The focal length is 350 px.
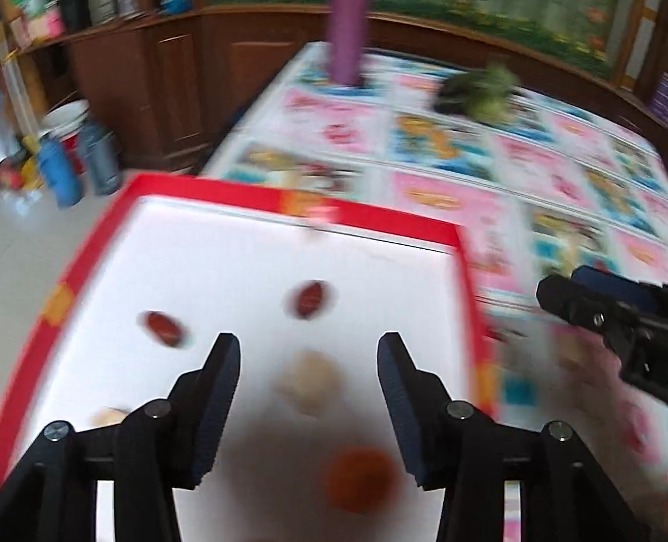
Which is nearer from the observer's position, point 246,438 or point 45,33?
point 246,438

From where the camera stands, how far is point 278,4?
100.8cm

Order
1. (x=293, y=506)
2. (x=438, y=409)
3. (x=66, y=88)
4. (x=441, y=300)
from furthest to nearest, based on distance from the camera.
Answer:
(x=66, y=88) → (x=441, y=300) → (x=293, y=506) → (x=438, y=409)

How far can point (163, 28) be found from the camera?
0.99m

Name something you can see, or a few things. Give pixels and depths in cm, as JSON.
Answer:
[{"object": "pale round fruit", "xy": [307, 381], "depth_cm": 16.7}, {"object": "red tray", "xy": [402, 225], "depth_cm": 26.1}]

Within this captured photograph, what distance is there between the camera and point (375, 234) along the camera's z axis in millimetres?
268

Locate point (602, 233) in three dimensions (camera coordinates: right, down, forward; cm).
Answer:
(31.5, -3.9, 32.2)

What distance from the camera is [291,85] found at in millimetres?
437

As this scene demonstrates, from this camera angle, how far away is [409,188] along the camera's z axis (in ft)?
1.07

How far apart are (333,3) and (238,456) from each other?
522 millimetres

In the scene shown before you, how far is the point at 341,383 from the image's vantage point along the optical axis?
194 mm

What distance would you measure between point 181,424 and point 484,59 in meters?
1.42

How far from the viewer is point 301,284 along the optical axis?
0.23 metres

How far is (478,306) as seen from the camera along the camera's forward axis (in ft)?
0.71

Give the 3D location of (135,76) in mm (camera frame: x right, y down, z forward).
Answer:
(-782, -775, 1088)

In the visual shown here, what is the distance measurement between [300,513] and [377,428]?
0.06 meters

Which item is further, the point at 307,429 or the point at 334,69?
the point at 334,69

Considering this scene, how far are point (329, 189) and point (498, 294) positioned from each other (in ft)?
0.56
